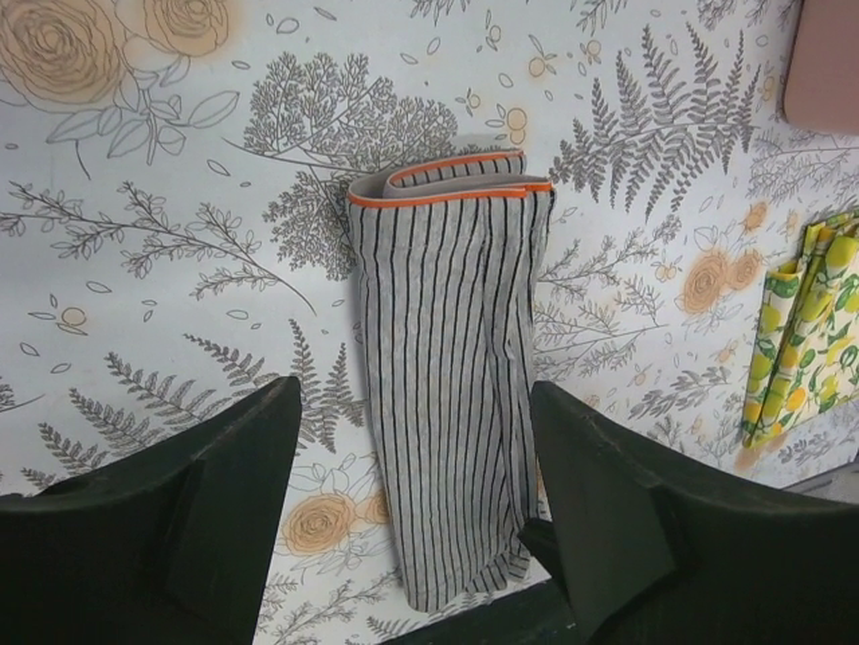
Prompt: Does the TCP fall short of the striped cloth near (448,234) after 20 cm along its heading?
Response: nope

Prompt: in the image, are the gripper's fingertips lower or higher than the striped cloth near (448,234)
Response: lower

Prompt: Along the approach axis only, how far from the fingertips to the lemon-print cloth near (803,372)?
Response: 16.7 cm

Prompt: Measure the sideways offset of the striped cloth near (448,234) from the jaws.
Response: 1.4 cm to the right

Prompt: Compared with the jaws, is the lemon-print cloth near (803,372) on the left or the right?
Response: right

